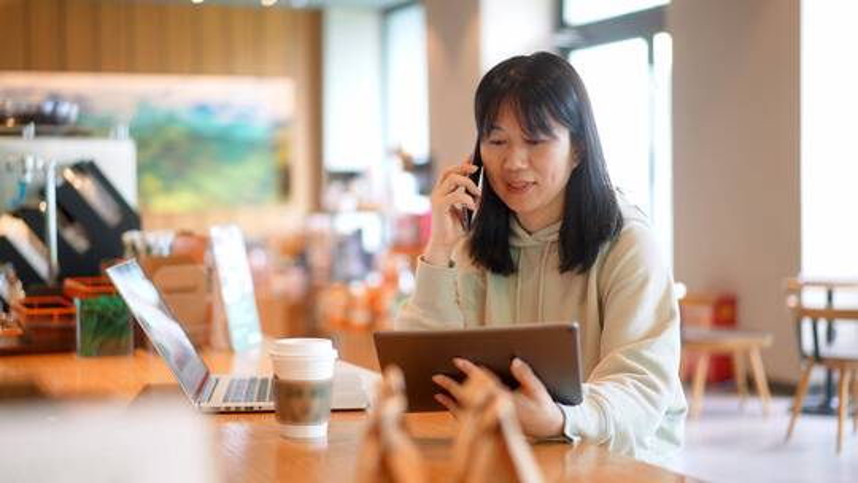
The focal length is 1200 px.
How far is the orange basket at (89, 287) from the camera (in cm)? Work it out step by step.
Opposite edges: (62, 289), (113, 284)
Real span ≈ 13.5 cm
Span in the image = √((113 - 62)² + (289 - 284)²) = 51 px
Distance from the camera = focal length × real span / span in the image = 1200 × 13.5 / 51 = 317.6 cm
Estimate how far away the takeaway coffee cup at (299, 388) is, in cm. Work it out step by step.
Opposite edges: (303, 337), (303, 438)
Real span ≈ 15.6 cm
Span in the image = 438 - 337 = 101 px
Distance from the camera = focal length × real span / span in the image = 1200 × 15.6 / 101 = 185.3 cm
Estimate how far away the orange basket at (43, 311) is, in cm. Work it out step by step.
Opposite edges: (13, 311), (75, 309)
Real span ≈ 16.7 cm
Span in the image = √((75 - 13)² + (311 - 309)²) = 62 px
Distance from the camera = focal length × real span / span in the image = 1200 × 16.7 / 62 = 323.2 cm
